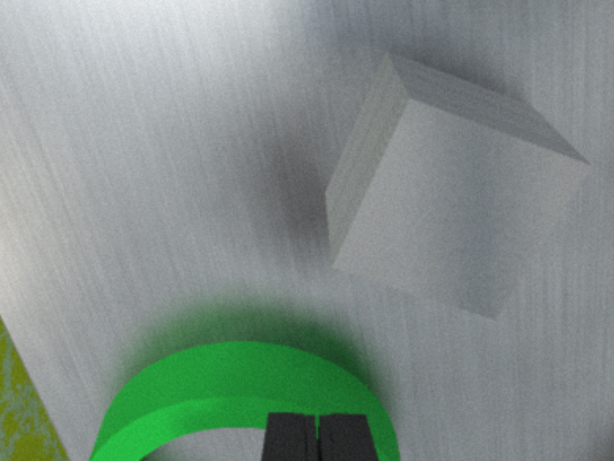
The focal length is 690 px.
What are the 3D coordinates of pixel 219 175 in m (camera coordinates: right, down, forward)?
(-0.022, -0.014, 0.174)

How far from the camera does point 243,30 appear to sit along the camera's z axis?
0.517 feet

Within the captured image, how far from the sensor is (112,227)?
0.590 feet

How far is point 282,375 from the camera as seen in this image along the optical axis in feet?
0.611

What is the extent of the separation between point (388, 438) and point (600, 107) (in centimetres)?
10.5

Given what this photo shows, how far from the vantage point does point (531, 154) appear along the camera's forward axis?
13.2cm

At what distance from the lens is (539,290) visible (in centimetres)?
19.1

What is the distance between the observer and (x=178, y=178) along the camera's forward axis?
17.4 centimetres

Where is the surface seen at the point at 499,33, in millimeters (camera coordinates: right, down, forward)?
(44, -44, 159)

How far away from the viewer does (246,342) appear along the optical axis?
0.197m

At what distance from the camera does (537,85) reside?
0.165 m

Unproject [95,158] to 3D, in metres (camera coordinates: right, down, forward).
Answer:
(-0.053, -0.018, 0.171)

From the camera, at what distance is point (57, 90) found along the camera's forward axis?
0.163 m
